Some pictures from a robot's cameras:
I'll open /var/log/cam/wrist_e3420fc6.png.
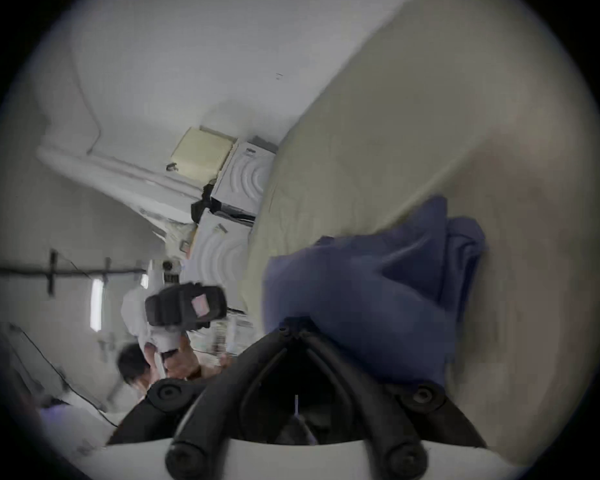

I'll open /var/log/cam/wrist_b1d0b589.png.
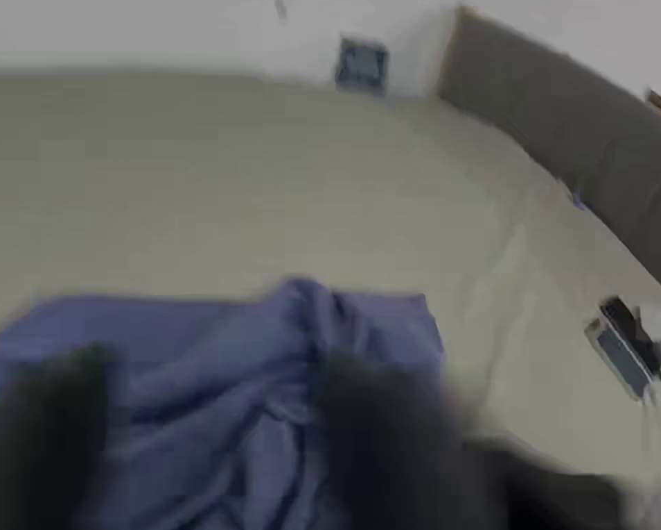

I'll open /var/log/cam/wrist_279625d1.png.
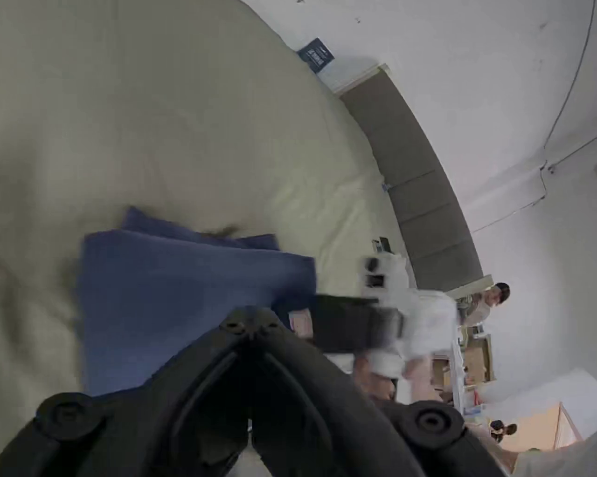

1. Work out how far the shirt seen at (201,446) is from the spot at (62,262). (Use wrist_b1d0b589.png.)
About 25.5 cm apart.
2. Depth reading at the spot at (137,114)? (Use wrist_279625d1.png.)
About 20.1 cm.
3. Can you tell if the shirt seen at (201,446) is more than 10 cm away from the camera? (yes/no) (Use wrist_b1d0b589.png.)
yes
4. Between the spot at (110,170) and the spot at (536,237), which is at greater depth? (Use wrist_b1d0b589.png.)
I'd go with the spot at (536,237).
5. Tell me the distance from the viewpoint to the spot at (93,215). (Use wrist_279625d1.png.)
I'd estimate 14.9 cm.
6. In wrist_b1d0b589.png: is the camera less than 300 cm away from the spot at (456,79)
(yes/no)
yes
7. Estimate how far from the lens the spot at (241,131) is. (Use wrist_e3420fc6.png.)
134.6 cm.
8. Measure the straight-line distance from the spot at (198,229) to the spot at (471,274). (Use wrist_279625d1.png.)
About 106.1 cm, straight-line.
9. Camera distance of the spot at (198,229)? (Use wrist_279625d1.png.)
The depth is 23.6 cm.
